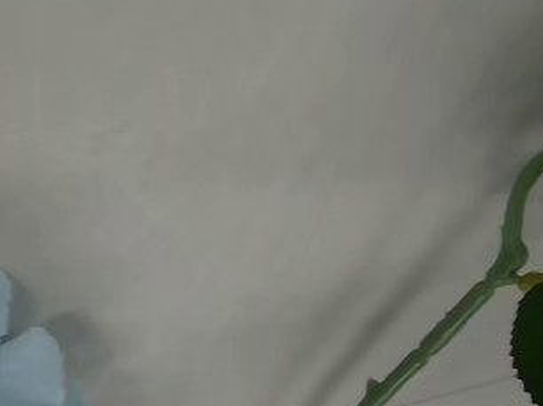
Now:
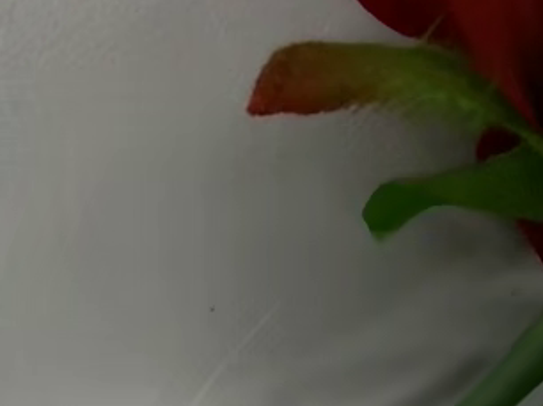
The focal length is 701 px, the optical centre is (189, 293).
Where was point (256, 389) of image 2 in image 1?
[517, 99]
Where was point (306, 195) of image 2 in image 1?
out of view
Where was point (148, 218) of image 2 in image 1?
out of view
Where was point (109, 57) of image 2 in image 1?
out of view
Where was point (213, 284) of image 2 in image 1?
[516, 29]
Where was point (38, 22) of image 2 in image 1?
out of view
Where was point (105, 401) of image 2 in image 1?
[432, 96]
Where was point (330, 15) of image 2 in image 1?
out of view
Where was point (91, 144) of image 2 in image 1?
out of view
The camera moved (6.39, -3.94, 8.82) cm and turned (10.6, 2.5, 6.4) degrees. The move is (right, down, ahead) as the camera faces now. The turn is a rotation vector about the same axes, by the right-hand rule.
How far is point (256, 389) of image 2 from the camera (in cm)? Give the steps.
Match in image 1: (517, 99)
Lens distortion: small
Without the rotation = (517, 99) rotated by (-10.6, -2.5, -6.4) degrees = (454, 204)
Shift in x = 454 - 256 = 198 px
Pixels from centre = 454 - 189 = 265 px
Depth = (focal length × move right - pixels from centre × move ahead) / shift = (701 × 6.39 - 265 × 8.82) / 198 = (4479.39 - 2337.3) / 198 = 2142.09 / 198 = 10.8 cm
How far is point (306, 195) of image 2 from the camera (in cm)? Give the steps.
Match in image 1: out of view, so can't triangulate
Estimated depth ≈ 9.2 cm
